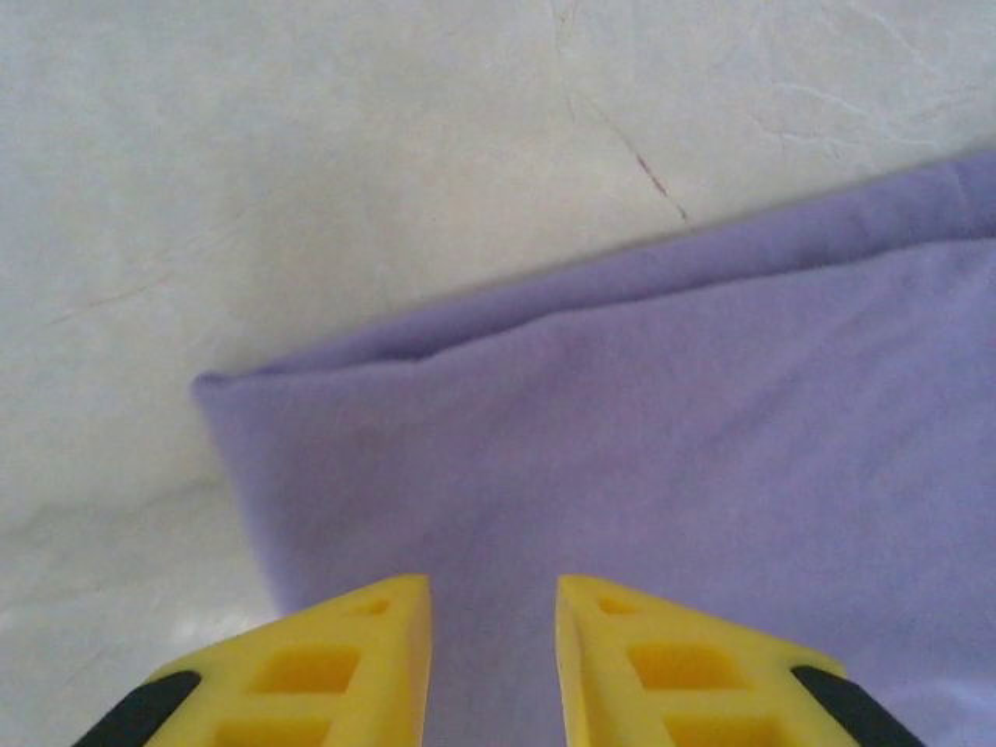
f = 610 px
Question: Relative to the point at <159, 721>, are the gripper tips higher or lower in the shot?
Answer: Higher.

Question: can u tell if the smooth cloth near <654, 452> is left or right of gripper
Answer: Right.

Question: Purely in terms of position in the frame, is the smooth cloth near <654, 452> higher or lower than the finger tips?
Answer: Higher.

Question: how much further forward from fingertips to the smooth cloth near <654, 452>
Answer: Roughly 2.1 inches.

